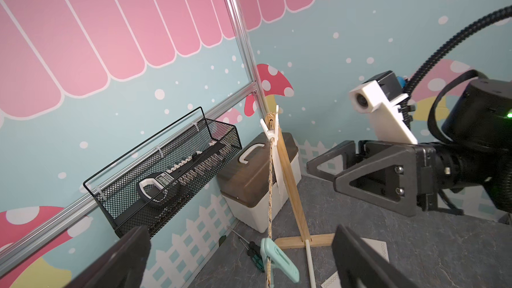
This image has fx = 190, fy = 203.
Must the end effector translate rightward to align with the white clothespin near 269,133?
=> Yes
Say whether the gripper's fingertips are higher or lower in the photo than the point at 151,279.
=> The gripper's fingertips are higher in the photo.
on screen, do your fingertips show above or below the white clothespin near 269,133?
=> The fingertips appear below the white clothespin near 269,133 in the camera image.
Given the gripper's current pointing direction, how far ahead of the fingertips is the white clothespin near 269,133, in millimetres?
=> Close to 255 mm.
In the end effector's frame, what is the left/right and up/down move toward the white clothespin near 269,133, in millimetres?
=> Shift 58 mm right and 79 mm down.
